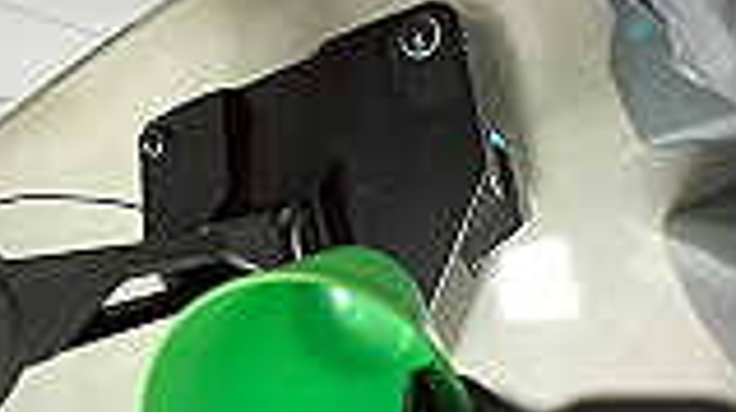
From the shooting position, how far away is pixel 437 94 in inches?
21.03

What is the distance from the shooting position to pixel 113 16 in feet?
3.498

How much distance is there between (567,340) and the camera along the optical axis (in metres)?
0.749

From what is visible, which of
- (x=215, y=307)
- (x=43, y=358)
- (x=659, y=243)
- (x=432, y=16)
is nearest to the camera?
(x=215, y=307)

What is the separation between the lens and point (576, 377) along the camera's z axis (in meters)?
0.745

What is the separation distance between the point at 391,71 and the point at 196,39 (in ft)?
2.507

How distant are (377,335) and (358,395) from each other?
0.025 metres

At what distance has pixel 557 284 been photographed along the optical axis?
753mm

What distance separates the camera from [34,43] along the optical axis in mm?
1090

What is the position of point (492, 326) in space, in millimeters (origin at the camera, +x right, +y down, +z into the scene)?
(241, 233, 804)

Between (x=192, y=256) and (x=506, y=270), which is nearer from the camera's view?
(x=192, y=256)

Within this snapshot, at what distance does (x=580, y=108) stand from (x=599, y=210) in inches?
7.12

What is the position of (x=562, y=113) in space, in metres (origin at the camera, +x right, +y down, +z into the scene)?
(0.345, -0.165, 0.737)

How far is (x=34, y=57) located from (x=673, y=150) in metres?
1.512

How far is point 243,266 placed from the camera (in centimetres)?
48.3

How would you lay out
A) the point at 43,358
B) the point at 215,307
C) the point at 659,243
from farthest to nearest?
the point at 659,243
the point at 43,358
the point at 215,307

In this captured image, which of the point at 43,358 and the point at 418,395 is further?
the point at 43,358

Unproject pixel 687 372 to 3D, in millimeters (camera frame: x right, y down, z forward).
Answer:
(524, 274, 679)

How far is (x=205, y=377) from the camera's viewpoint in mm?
157

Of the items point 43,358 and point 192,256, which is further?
point 192,256

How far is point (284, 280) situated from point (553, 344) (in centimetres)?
73.9

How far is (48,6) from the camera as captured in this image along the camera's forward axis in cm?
98.1

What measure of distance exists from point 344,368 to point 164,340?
7.5 centimetres
